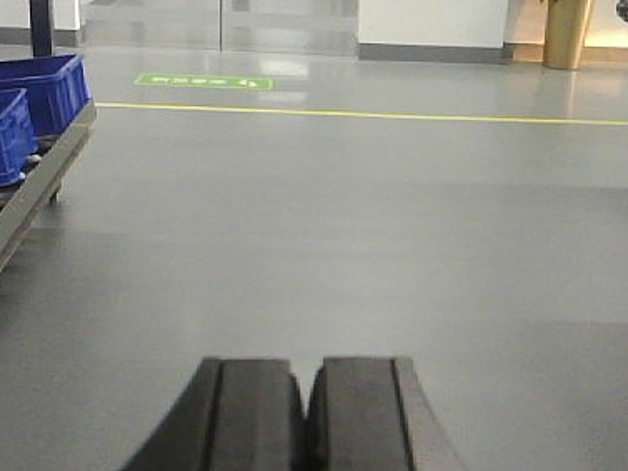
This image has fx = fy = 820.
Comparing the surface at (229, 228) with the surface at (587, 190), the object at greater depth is the surface at (587, 190).
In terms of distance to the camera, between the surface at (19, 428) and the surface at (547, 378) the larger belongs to the surface at (547, 378).
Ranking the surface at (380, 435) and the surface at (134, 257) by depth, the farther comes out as the surface at (134, 257).
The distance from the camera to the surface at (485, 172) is 3.26 meters.
